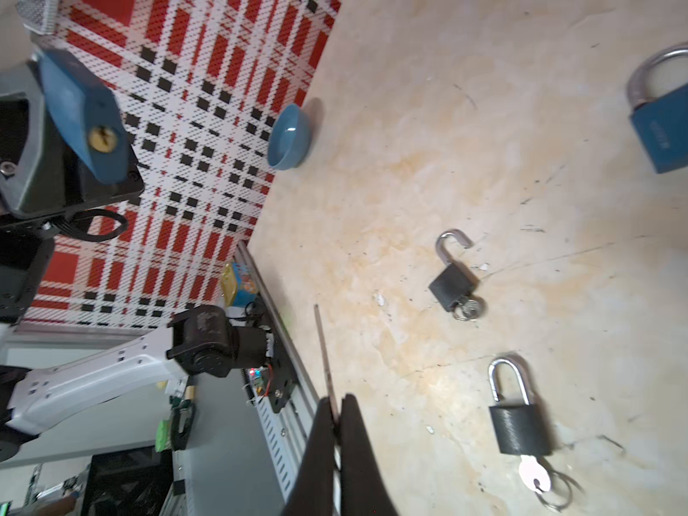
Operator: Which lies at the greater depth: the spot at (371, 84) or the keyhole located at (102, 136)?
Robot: The spot at (371, 84).
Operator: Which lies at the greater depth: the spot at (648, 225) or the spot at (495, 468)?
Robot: The spot at (495, 468).
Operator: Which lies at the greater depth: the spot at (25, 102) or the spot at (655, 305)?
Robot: The spot at (655, 305).
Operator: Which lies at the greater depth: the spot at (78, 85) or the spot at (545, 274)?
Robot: The spot at (545, 274).
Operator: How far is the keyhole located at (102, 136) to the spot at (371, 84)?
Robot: ~394 mm.
